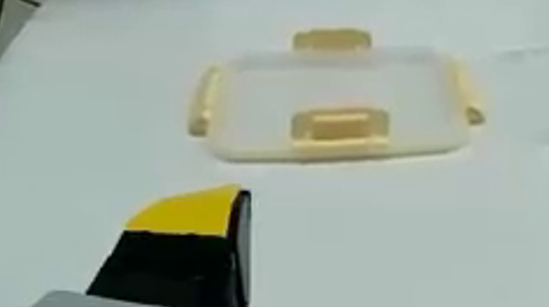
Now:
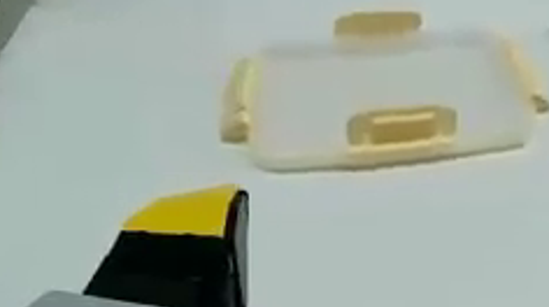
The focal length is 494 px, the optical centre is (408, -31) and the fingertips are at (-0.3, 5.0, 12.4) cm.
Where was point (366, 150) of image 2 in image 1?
[308, 144]
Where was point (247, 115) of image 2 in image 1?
[209, 112]
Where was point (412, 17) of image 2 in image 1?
[364, 35]
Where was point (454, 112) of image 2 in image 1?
[386, 115]
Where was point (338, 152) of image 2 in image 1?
[285, 146]
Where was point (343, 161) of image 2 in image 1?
[290, 155]
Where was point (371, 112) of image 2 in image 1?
[311, 111]
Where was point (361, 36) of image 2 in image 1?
[317, 49]
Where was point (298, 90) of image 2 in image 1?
[257, 94]
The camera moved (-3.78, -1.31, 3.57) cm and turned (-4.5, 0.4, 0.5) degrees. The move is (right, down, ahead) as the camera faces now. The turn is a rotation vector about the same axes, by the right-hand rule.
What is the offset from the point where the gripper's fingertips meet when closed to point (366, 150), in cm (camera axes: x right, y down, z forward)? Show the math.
In image 1: (308, 144)
Lens distortion: too large to triangulate
Estimated depth ≈ 25.5 cm
Right of the camera ≈ -2.3 cm
Down from the camera ≈ 9.8 cm
Offset = (right, down, depth) − fingertips = (-2.3, 9.8, 25.5) − (-0.3, 5.0, 12.4) = (-2.0, 4.8, 13.1) cm
Between the fingers? no
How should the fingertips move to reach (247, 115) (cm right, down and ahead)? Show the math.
In image 1: (209, 112)
Lens distortion: too large to triangulate
Estimated depth ≈ 28.2 cm
Right of the camera ≈ -9.8 cm
Down from the camera ≈ 8.9 cm
Offset = (right, down, depth) − fingertips = (-9.8, 8.9, 28.2) − (-0.3, 5.0, 12.4) = (-9.5, 3.9, 15.8) cm
Between the fingers? no
